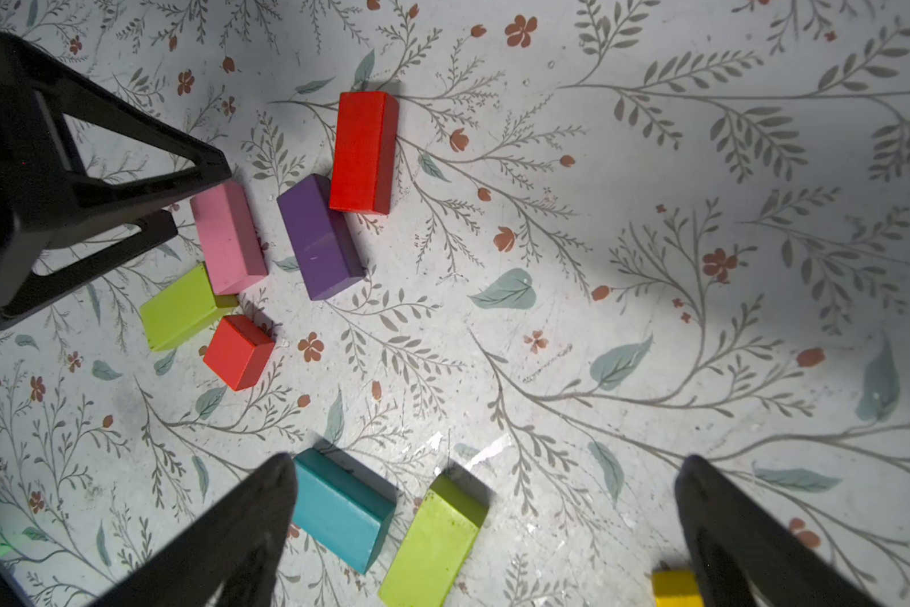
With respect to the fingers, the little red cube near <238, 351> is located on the left.
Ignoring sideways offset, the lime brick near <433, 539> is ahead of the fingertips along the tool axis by 4.5 cm.
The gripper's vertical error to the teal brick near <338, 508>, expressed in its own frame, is 10.8 cm down.
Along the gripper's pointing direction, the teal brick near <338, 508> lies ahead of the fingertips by 6.0 cm.
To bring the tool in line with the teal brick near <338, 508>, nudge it left.
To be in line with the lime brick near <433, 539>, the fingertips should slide 2.8 cm left.
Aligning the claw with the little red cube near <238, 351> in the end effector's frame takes 14.6 cm left and 5.7 cm down.
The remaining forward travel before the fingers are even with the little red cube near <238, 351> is 11.2 cm.
